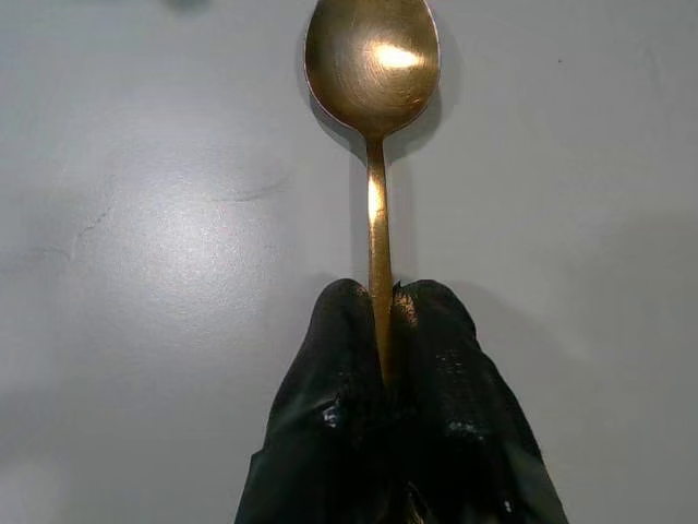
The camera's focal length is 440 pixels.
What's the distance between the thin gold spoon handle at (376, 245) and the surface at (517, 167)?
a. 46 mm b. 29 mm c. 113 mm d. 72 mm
a
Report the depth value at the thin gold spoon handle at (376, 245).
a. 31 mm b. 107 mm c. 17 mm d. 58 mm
b
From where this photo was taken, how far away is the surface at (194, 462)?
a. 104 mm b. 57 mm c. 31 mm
a
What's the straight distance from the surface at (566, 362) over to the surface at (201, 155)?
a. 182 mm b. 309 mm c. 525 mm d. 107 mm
d
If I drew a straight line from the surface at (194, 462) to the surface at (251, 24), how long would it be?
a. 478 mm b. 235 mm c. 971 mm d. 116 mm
d
